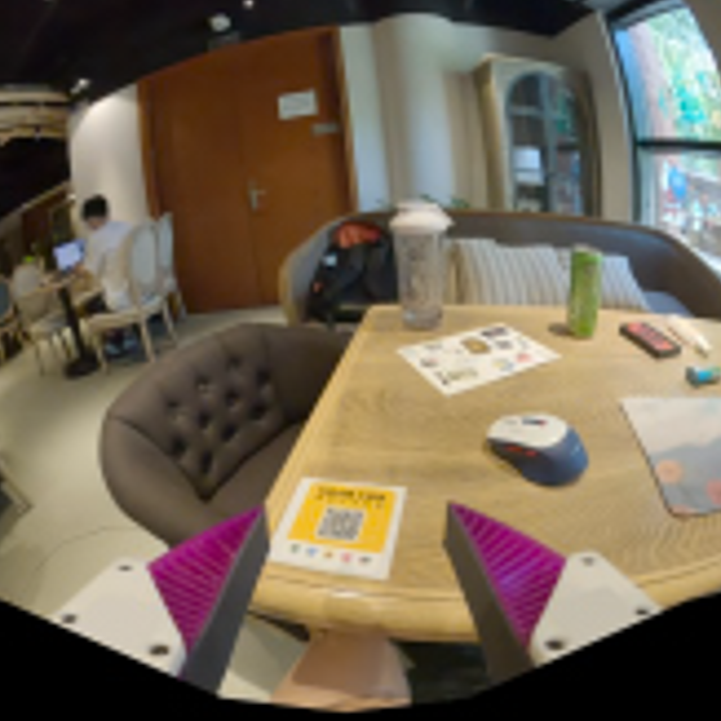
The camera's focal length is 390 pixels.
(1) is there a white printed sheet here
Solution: Yes.
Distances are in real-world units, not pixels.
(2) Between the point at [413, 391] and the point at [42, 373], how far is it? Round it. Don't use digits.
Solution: One hundred thirty-five inches.
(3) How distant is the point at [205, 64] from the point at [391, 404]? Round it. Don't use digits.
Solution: One hundred forty-seven inches.
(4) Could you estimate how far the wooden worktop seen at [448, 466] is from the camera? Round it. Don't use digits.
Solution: Fourteen inches.
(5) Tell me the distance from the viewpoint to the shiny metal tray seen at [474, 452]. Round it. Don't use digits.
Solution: Shiny metal tray not found.
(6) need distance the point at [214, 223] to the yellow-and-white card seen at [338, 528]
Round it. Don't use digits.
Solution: One hundred thirty-four inches.
